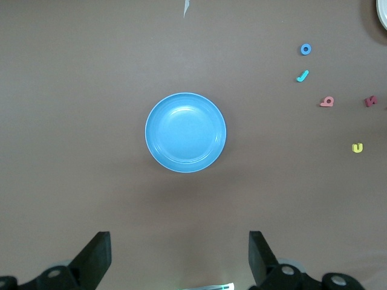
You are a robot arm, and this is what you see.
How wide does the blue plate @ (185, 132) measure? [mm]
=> 199 mm
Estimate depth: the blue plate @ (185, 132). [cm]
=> 58.8 cm
